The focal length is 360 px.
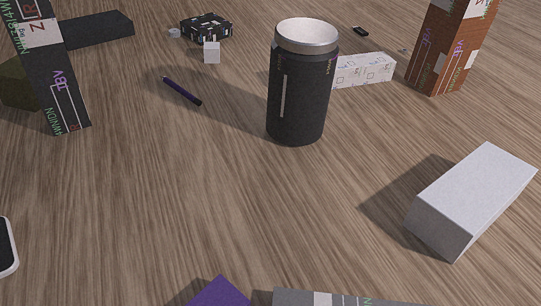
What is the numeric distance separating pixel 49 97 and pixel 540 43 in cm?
98.7

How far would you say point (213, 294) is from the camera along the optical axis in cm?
32.3

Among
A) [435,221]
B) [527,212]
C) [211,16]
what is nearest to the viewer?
[435,221]

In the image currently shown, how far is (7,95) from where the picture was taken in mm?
523

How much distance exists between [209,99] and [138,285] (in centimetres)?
32.0

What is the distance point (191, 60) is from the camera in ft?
2.205

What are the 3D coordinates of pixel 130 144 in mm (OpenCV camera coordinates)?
(-189, -12, 492)

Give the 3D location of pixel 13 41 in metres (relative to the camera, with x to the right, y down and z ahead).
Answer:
(-0.285, -0.123, 0.403)

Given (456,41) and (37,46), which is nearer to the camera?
(37,46)

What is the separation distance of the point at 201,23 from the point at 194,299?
1.870 feet

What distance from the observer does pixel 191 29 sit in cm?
71.5

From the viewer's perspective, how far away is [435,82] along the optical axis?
0.608 m

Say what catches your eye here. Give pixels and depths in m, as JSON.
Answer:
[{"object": "gear", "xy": [174, 32], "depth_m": 0.732}, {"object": "plug", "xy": [360, 31], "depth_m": 0.798}, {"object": "pen", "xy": [181, 90], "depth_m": 0.581}, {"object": "jar", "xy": [300, 80], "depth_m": 0.432}]

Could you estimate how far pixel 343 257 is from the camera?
38.2 cm

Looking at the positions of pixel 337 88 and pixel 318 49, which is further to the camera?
pixel 337 88

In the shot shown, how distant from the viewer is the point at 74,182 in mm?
437

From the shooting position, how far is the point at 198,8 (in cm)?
85.9

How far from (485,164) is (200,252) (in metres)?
0.340
